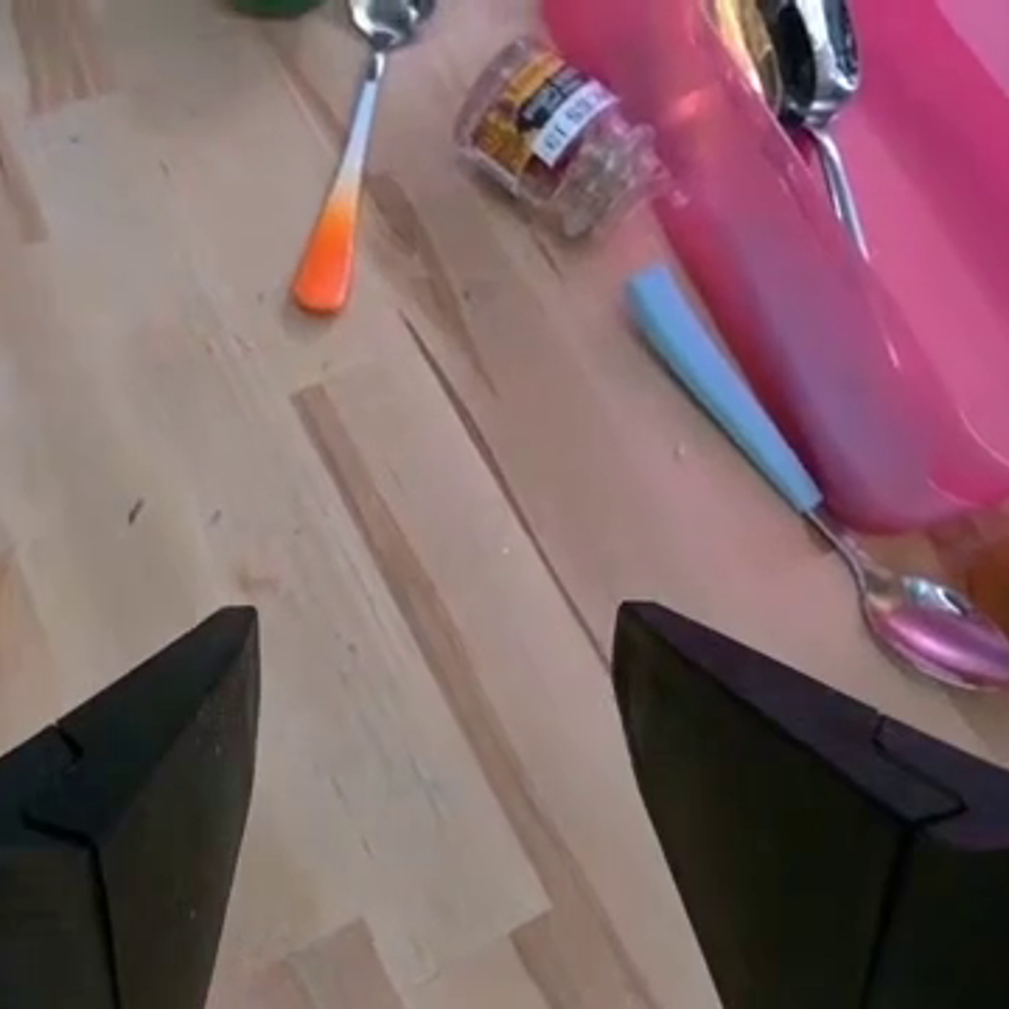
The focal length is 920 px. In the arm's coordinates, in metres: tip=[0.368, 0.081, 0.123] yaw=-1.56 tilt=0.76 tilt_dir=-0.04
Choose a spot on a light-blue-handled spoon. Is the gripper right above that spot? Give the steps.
Light-blue-handled spoon: at (940, 634)
Going straight down, the gripper lands at: (390, 777)
Error right in the image ≈ 0.152 m
Error up in the image ≈ 0.037 m
Image right, in the arm's axes = (cos(yaw), sin(yaw)) = (cos(-1.56), sin(-1.56)) = (0.011, -1.000)
Image up, in the arm's axes = (-sin(yaw), cos(yaw)) = (1.000, 0.011)
Move = error right × image right + error up × image up = 0.152 × (0.011, -1.000) + 0.037 × (1.000, 0.011) = (0.039, -0.152) m
New position = tip + move = (0.368, 0.081) + (0.039, -0.152) = (0.407, -0.071) m
Length of the move = √(0.039² + (-0.152)²) = 0.157 m
Lined up (within 0.02 m)? 0.157 ≥ 0.02, so no
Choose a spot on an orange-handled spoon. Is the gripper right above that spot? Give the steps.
Orange-handled spoon: at (334, 236)
Going straight down, the gripper lands at: (390, 777)
Error right in the image ≈ -0.017 m
Error up in the image ≈ 0.164 m
Image right, in the arm's axes = (cos(yaw), sin(yaw)) = (cos(-1.56), sin(-1.56)) = (0.011, -1.000)
Image up, in the arm's axes = (-sin(yaw), cos(yaw)) = (1.000, 0.011)
Move = error right × image right + error up × image up = -0.017 × (0.011, -1.000) + 0.164 × (1.000, 0.011) = (0.164, 0.019) m
New position = tip + move = (0.368, 0.081) + (0.164, 0.019) = (0.532, 0.100) m
Length of the move = √(0.164² + 0.019²) = 0.165 m
Lined up (within 0.02 m)? 0.165 ≥ 0.02, so no
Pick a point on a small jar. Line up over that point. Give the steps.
Small jar: at (547, 135)
Going straight down, the gripper lands at: (390, 777)
Error right in the image ≈ 0.046 m
Error up in the image ≈ 0.182 m
Image right, in the arm's axes = (cos(yaw), sin(yaw)) = (cos(-1.56), sin(-1.56)) = (0.011, -1.000)
Image up, in the arm's axes = (-sin(yaw), cos(yaw)) = (1.000, 0.011)
Move = error right × image right + error up × image up = 0.046 × (0.011, -1.000) + 0.182 × (1.000, 0.011) = (0.183, -0.044) m
New position = tip + move = (0.368, 0.081) + (0.183, -0.044) = (0.551, 0.037) m
Length of the move = √(0.183² + (-0.044)²) = 0.188 m
Lined up before moving (within 0.02 m)? 0.188 ≥ 0.02, so no
